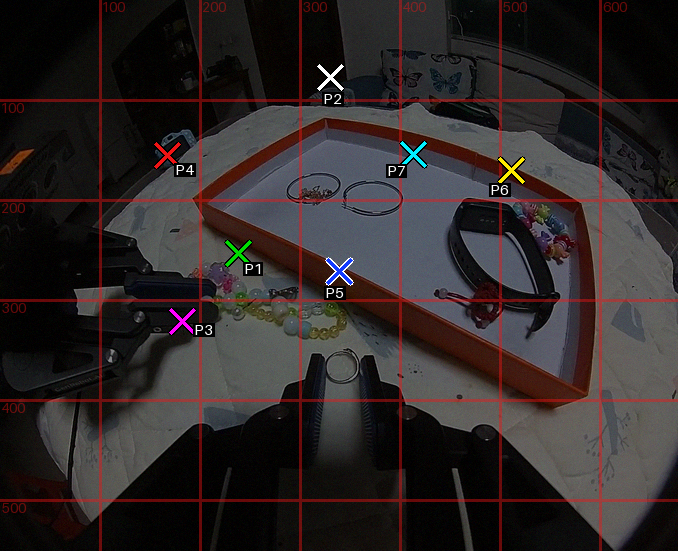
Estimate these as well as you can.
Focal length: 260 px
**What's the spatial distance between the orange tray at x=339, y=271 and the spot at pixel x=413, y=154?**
0.191 m

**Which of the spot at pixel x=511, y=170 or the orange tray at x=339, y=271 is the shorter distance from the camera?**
The orange tray at x=339, y=271

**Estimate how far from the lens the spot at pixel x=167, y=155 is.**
0.357 m

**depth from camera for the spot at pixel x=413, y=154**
0.238 m

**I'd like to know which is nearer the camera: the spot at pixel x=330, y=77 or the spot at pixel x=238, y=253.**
The spot at pixel x=238, y=253

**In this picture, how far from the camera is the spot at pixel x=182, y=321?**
0.128 m

